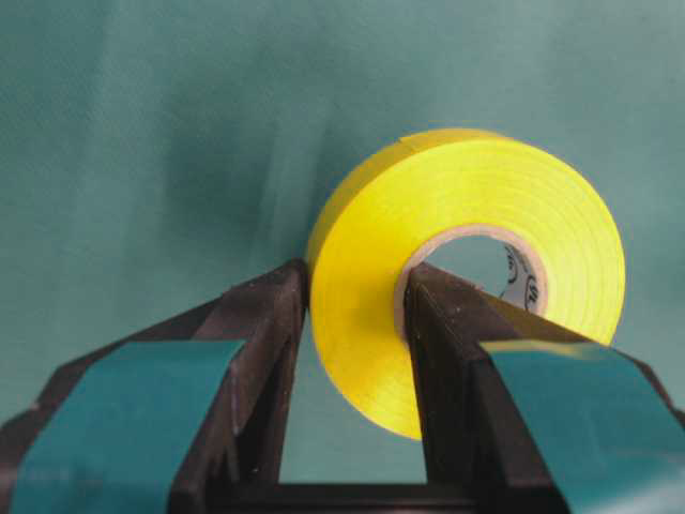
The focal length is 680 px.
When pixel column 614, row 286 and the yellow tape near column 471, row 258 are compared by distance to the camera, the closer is pixel column 614, row 286.
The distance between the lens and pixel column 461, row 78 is 216 millimeters.
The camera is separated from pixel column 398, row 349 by 151 millimeters.
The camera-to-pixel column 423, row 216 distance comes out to 141 millimeters.
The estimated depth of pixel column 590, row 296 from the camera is 148 millimeters.
